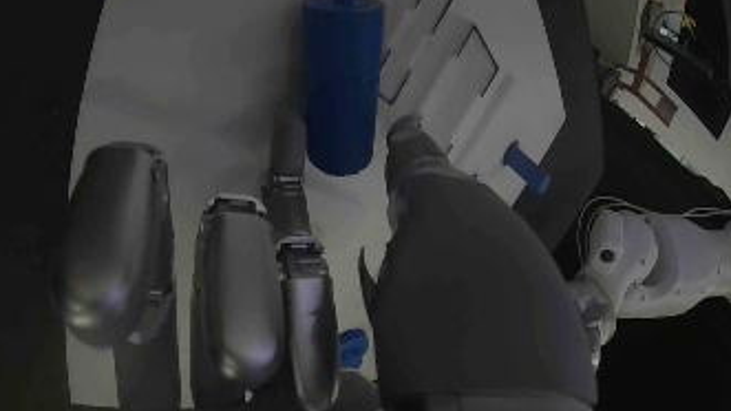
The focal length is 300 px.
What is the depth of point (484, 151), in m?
0.218
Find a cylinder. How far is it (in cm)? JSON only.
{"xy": [343, 27], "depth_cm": 9.7}
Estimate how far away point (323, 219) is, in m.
0.176
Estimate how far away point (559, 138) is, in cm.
29.4
